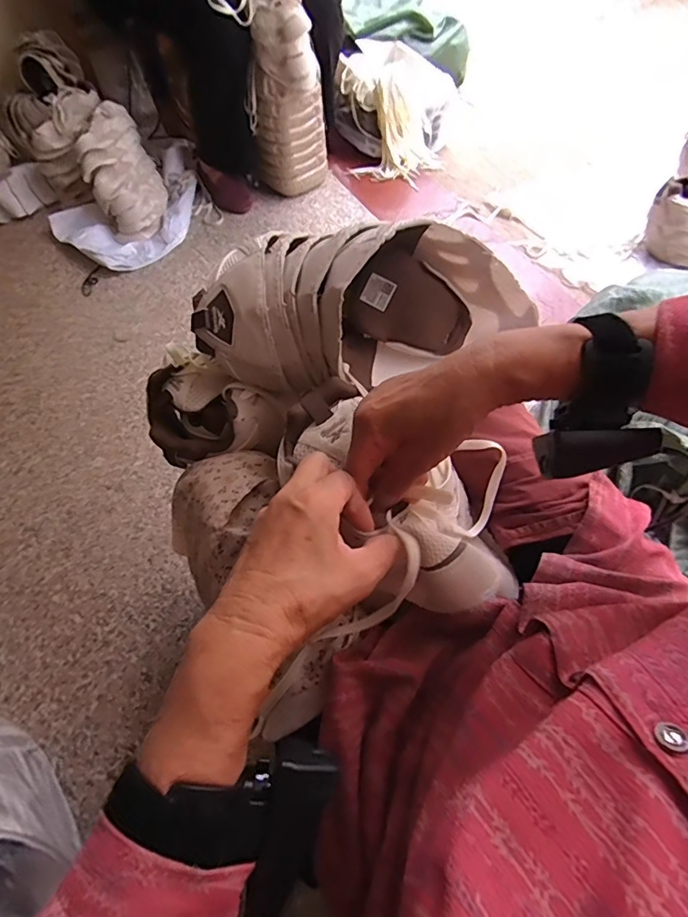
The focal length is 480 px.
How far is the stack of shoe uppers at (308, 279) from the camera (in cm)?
43.5
